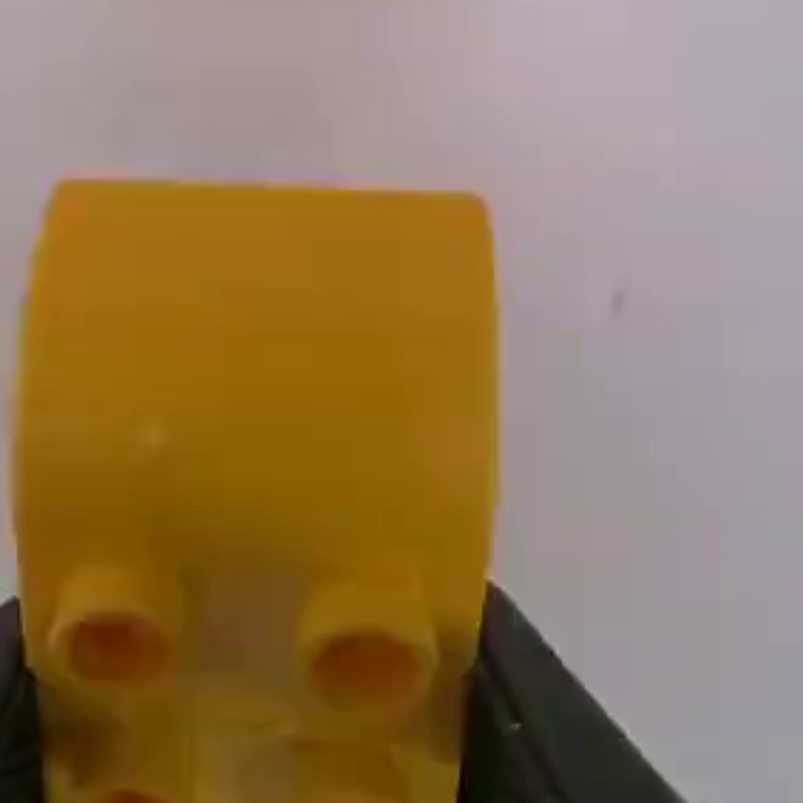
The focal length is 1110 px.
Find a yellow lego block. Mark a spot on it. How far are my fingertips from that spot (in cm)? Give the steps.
Where the fingertips would meet: pixel (251, 648), depth ~ 9.5 cm
Yellow lego block: pixel (256, 418), depth ~ 6.9 cm
Forward = object depth - fingertip depth = 6.9 - 9.5 = -2.6 cm
Right of the fingertips ~ 0.0 cm
Down from the fingertips ~ -2.4 cm
Total distance = sqrt(forward**2 + right**2 + down**2) = sqrt((-2.6)**2 + 0.0**2 + (-2.4)**2) = 3.5 cm
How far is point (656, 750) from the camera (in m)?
0.168
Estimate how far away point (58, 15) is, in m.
0.148
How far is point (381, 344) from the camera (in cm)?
6.9
